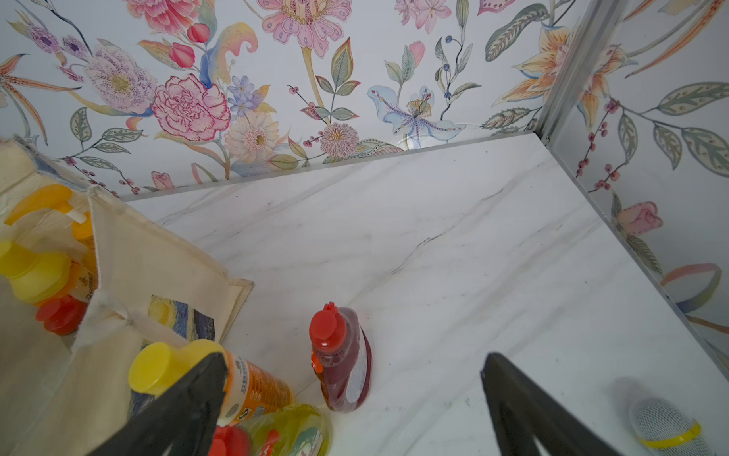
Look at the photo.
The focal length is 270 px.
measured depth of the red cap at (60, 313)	24 cm
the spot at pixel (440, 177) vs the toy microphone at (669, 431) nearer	The toy microphone at (669, 431)
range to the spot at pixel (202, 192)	61 cm
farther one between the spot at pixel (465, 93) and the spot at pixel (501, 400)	The spot at pixel (465, 93)
